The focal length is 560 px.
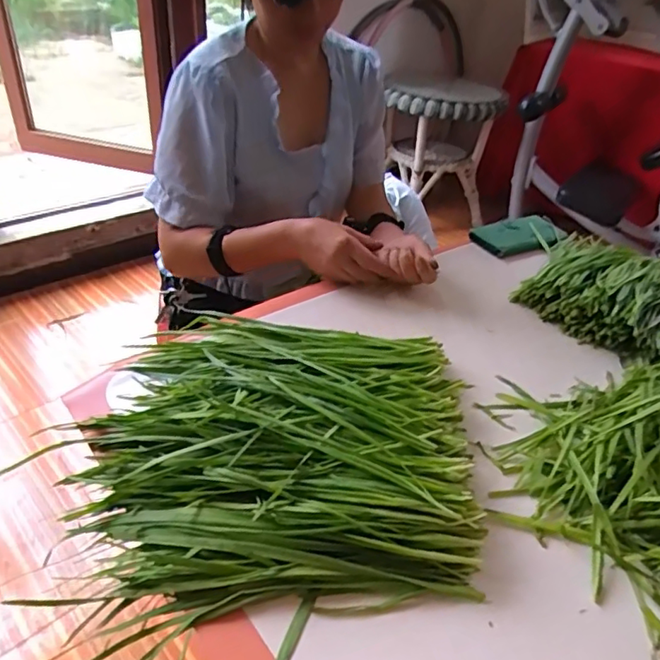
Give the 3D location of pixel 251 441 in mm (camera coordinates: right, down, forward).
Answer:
(-68, 96, 480)

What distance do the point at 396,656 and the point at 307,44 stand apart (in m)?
0.878

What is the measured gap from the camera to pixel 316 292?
2.515 ft

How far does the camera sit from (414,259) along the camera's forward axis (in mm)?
745

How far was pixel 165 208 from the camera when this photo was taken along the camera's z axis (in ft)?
2.758

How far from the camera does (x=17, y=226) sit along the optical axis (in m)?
1.932

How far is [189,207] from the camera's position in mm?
823

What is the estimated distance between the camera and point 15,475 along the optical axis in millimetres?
1284

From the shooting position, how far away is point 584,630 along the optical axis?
411mm

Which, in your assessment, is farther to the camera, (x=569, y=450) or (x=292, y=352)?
(x=292, y=352)

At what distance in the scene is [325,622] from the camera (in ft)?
1.310

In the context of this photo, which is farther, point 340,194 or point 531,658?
point 340,194

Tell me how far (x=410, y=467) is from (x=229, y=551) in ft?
0.523

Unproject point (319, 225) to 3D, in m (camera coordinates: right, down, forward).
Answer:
(-0.014, -0.139, 0.746)

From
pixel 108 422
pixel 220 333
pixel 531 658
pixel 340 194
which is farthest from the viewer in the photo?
pixel 340 194

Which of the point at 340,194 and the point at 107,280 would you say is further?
the point at 107,280

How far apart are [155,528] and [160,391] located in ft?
0.544

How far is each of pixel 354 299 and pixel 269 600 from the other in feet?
1.429

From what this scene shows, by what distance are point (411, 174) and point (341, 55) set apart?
180.0 centimetres

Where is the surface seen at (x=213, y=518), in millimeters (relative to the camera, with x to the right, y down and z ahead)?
(-90, 146, 434)

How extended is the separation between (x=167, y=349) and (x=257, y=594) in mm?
306

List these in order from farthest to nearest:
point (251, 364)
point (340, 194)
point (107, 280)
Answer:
point (107, 280), point (340, 194), point (251, 364)

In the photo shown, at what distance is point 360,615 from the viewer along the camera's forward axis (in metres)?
0.406
